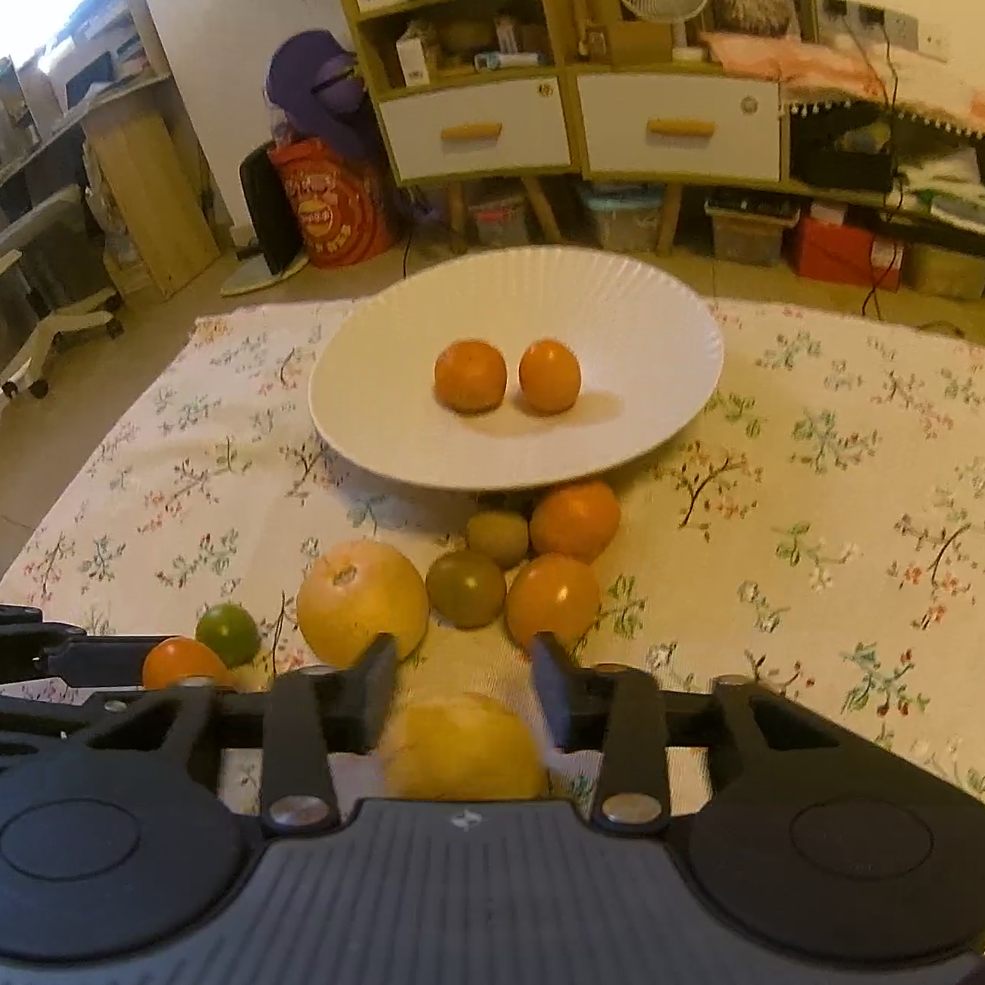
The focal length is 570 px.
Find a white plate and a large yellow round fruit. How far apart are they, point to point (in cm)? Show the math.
White plate: at (643, 336), depth ≈ 28.4 cm
Large yellow round fruit: at (361, 589), depth ≈ 19.9 cm
Gap across the image ≈ 18.2 cm
Depth gap = 28.4 − 19.9 = 8.5 cm
Straight-line distance = √(gap across the image² + depth gap²) = √(18.2² + 8.5²) = 20.1 cm
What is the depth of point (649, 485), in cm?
24.2
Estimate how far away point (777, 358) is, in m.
0.282
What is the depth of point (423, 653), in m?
0.219
